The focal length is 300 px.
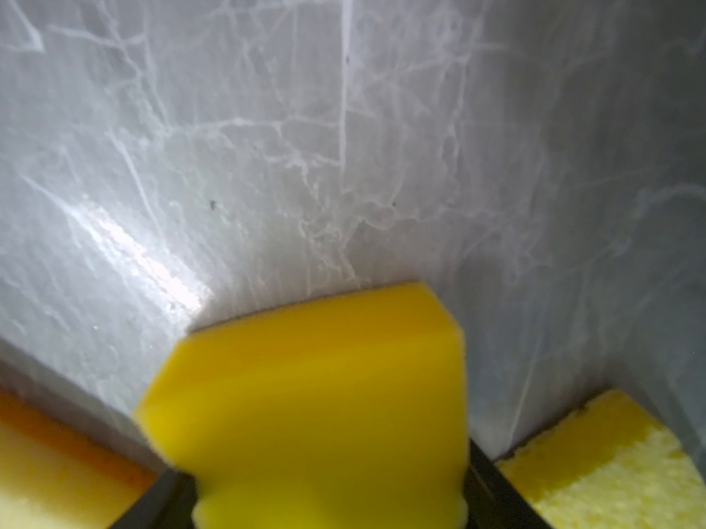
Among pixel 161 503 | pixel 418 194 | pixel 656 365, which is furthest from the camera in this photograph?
pixel 656 365

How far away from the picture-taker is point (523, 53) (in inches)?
2.88

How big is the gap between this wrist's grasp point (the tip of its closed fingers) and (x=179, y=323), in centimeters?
5.7

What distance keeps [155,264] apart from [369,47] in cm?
7.5

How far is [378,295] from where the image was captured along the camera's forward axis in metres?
0.084

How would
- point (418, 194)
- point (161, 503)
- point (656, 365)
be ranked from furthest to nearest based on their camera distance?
point (656, 365), point (418, 194), point (161, 503)

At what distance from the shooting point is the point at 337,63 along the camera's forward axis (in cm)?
6.8

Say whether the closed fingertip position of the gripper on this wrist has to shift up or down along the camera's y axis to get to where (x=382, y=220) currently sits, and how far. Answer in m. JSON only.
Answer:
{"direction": "up", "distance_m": 0.060}

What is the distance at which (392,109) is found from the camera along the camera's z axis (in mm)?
73

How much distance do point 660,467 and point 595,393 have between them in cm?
2.2

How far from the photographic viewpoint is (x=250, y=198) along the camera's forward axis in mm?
75

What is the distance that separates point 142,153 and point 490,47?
0.285 ft

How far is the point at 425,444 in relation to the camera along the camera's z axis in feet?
0.237

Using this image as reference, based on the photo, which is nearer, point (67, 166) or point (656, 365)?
point (67, 166)

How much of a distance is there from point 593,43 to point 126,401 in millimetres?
159

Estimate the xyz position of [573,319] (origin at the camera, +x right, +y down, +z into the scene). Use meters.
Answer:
(0.070, 0.016, 0.100)

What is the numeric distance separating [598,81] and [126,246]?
0.127m

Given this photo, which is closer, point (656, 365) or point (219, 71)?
point (219, 71)

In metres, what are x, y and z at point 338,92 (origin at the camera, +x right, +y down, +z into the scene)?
(-0.004, -0.039, 0.070)

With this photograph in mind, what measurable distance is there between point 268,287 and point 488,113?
7.2cm

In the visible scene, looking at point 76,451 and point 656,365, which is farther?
point 656,365

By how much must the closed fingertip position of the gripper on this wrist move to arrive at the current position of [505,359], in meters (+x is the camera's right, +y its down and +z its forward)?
(0.056, -0.020, 0.006)

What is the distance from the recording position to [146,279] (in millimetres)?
79

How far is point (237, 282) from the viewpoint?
82 mm

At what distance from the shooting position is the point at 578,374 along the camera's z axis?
10.8cm

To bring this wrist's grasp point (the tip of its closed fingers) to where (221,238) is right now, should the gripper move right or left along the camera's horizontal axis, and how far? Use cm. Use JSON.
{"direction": "left", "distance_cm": 2.9}

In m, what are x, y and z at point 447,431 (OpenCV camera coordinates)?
(0.022, 0.036, 0.072)
